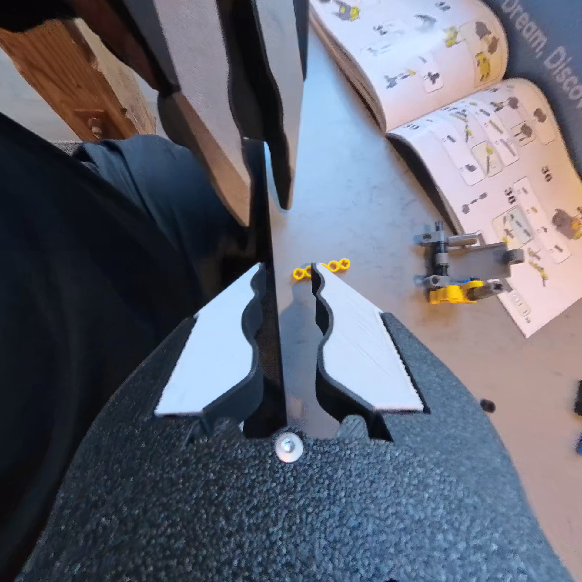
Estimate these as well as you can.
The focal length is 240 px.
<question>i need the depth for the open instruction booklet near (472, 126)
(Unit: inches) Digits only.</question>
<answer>7.2</answer>
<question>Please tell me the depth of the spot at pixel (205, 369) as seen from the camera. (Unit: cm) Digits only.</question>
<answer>7.3</answer>
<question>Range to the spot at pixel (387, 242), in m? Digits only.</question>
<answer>0.175</answer>
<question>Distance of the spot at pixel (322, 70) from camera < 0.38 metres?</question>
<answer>yes</answer>
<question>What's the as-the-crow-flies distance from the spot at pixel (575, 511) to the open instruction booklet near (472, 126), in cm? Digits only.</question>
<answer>26.8</answer>
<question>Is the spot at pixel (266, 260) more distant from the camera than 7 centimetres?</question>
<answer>yes</answer>
